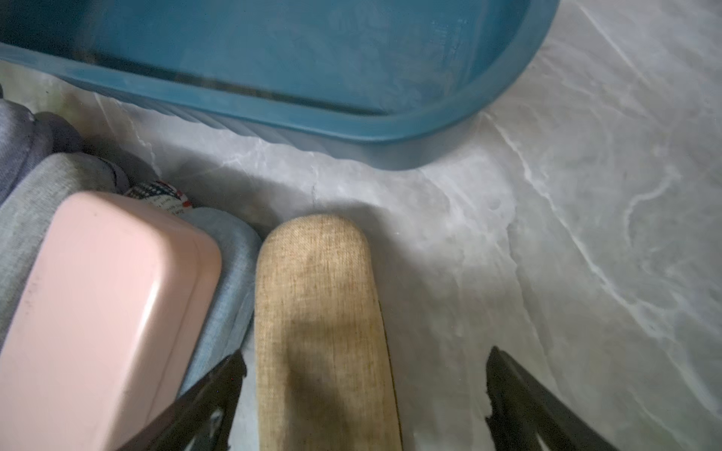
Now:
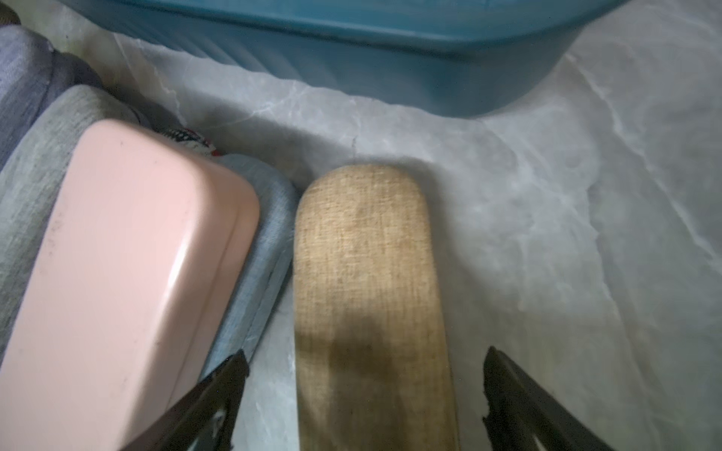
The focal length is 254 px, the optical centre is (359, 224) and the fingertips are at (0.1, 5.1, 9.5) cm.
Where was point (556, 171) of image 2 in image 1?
[481, 212]
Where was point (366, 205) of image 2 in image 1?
[315, 253]
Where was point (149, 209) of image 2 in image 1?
[119, 272]
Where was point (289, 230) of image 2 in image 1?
[251, 275]
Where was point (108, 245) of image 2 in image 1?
[82, 304]
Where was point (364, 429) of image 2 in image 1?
out of view
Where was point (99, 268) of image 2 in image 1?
[73, 326]
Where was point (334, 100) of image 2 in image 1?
[295, 152]
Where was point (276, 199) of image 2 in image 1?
[238, 249]
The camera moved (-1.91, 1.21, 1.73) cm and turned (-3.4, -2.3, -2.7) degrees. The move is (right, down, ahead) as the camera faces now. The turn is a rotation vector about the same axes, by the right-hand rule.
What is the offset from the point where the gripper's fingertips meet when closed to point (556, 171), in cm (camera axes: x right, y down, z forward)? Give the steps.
In image 1: (481, 212)
Lens distortion: small
Corrected for the turn = (481, 212) rotated by (3.4, 2.3, 2.7) degrees = (495, 203)
Shift in x = 495 - 556 = -61 px
Pixels from centre = 495 - 359 = 136 px
Depth = (focal length × move right - pixels from centre × move ahead) / shift = (254 × (-1.91) - 136 × 1.73) / (-61) = (-485.14 - 235.28) / (-61) = -720.42 / (-61) = 11.8 cm
Right of the camera ≈ 9.2 cm
Down from the camera ≈ -2.3 cm
Offset = (right, down, depth) - fingertips = (9.2, -2.3, 11.8) - (0.1, 5.1, 9.5) = (9.1, -7.4, 2.3) cm
Between the fingers? no
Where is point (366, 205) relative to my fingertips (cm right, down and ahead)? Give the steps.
In image 1: (315, 253)
Lens distortion: small
Corrected for the turn = (315, 253) rotated by (3.4, 2.3, 2.7) degrees = (325, 236)
Shift in x = 325 - 366 = -41 px
Pixels from centre = 325 - 359 = -34 px
Depth = (focal length × move right - pixels from centre × move ahead) / shift = (254 × (-1.91) - (-34) × 1.73) / (-41) = (-485.14 - (-58.82)) / (-41) = -426.32 / (-41) = 10.4 cm
Right of the camera = (x - centre x) × depth / focal length = (366 - 359) × 10.4 / 254 = 0.3 cm
Down from the camera = (y - centre y) × depth / focal length = (205 - 224) × 10.4 / 254 = -0.8 cm
Offset = (right, down, depth) - fingertips = (0.3, -0.8, 10.4) - (0.1, 5.1, 9.5) = (0.2, -5.9, 0.9) cm
Between the fingers? no
